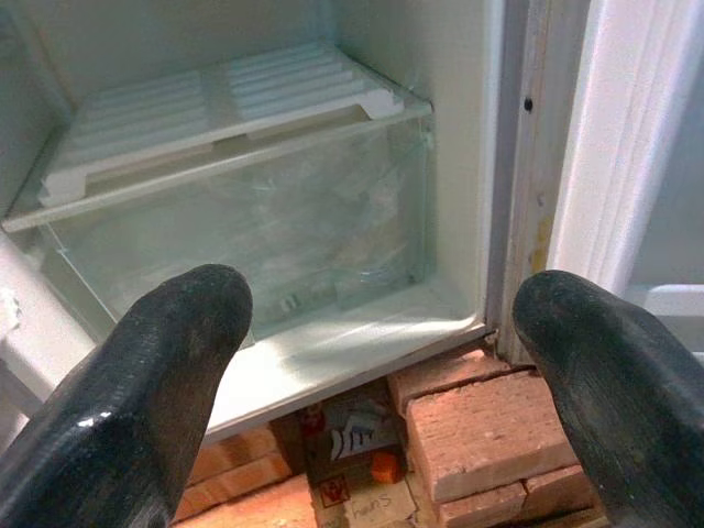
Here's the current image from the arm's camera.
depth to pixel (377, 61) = 19.9 inches.
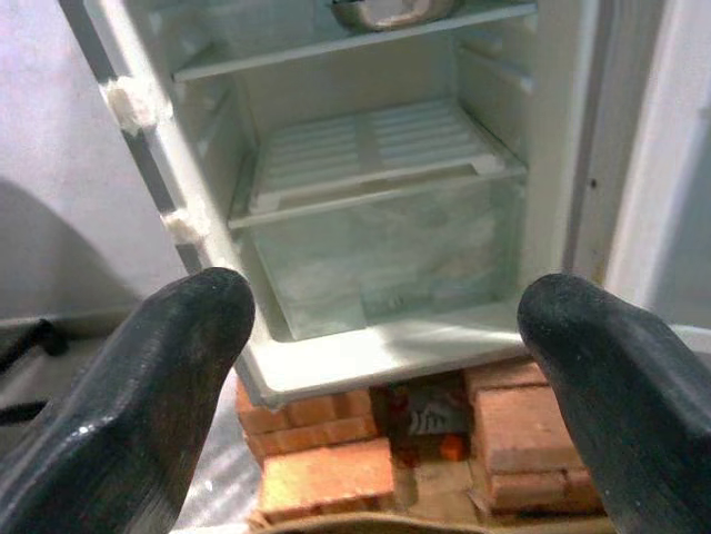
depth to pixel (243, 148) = 28.1 inches.
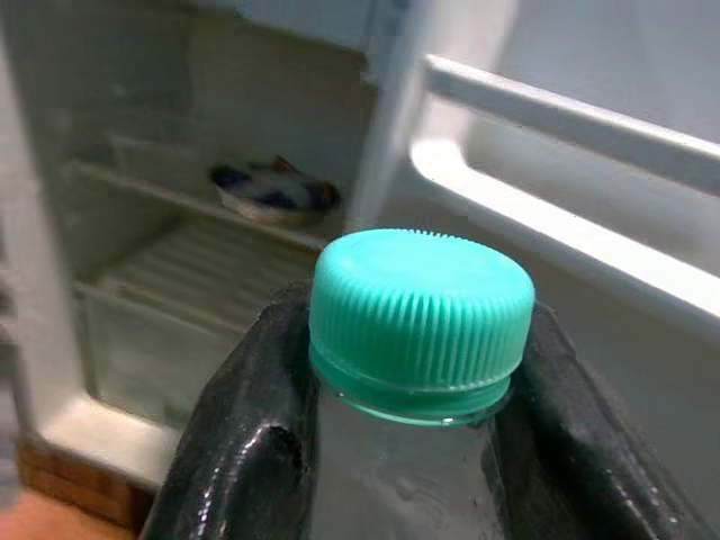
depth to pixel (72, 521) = 30.0 inches.
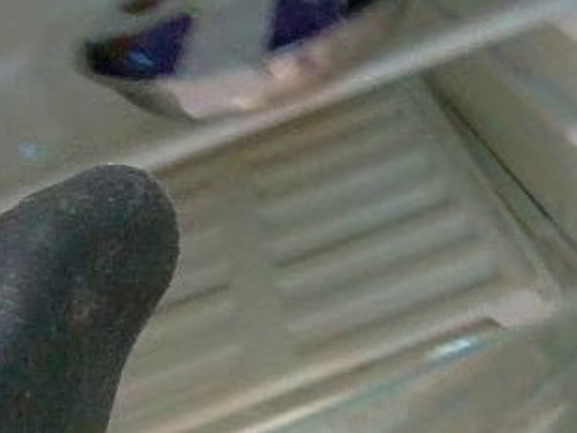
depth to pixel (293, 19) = 12.9 inches.
